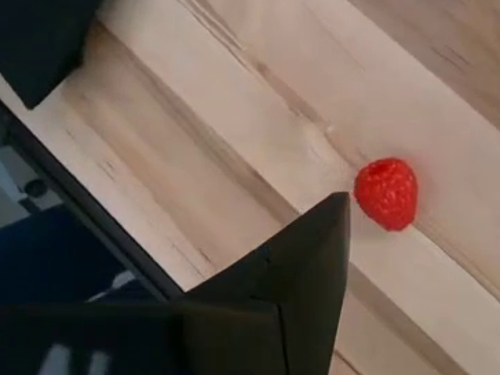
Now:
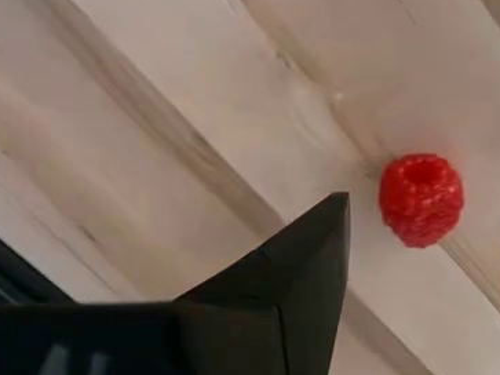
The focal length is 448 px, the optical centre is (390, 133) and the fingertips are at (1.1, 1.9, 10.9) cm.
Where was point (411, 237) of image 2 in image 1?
[385, 220]
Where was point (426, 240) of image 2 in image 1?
[399, 222]
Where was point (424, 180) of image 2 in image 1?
[377, 172]
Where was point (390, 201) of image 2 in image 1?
[360, 191]
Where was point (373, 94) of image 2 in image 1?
[351, 123]
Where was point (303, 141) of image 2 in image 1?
[315, 165]
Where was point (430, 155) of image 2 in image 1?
[390, 158]
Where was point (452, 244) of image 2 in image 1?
[428, 228]
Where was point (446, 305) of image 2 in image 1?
[444, 288]
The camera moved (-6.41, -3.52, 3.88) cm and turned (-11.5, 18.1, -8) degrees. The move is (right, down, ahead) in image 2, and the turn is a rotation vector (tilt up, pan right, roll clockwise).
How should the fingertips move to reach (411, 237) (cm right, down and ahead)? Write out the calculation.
Same point in image 1: (385, 220)
Lens distortion: small
Without the rotation = (385, 220) rotated by (11.5, -18.1, 8) degrees = (233, 119)
Parallax in x = 233 − 411 = -178 px
Pixels from centre = 233 − 390 = -157 px
Depth = (focal length × move right − pixels from centre × move ahead) / parallax = (448 × (-6.41) − (-157) × 3.88) / (-178) = (-2871.68 − (-609.16)) / (-178) = -2262.52 / (-178) = 12.7 cm
Right of the camera = (x − centre x) × depth / focal length = (411 − 390) × 12.7 / 448 = 0.6 cm
Down from the camera = (y − centre y) × depth / focal length = (237 − 133) × 12.7 / 448 = 2.9 cm
From the fingertips = (right, down, depth) − fingertips = (0.6, 2.9, 12.7) − (1.1, 1.9, 10.9) = (-0.5, 1.0, 1.8) cm
Between the fingers? maybe
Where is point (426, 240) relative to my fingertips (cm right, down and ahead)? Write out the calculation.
Same point in image 1: (399, 222)
Lens distortion: small
Without the rotation = (399, 222) rotated by (11.5, -18.1, 8) degrees = (248, 123)
Parallax in x = 248 − 426 = -178 px
Pixels from centre = 248 − 390 = -142 px
Depth = (focal length × move right − pixels from centre × move ahead) / parallax = (448 × (-6.41) − (-142) × 3.88) / (-178) = (-2871.68 − (-550.96)) / (-178) = -2320.72 / (-178) = 13.0 cm
Right of the camera = (x − centre x) × depth / focal length = (426 − 390) × 13.0 / 448 = 1.0 cm
Down from the camera = (y − centre y) × depth / focal length = (240 − 133) × 13.0 / 448 = 3.1 cm
From the fingertips = (right, down, depth) − fingertips = (1.0, 3.1, 13.0) − (1.1, 1.9, 10.9) = (-0.1, 1.2, 2.1) cm
Between the fingers? no
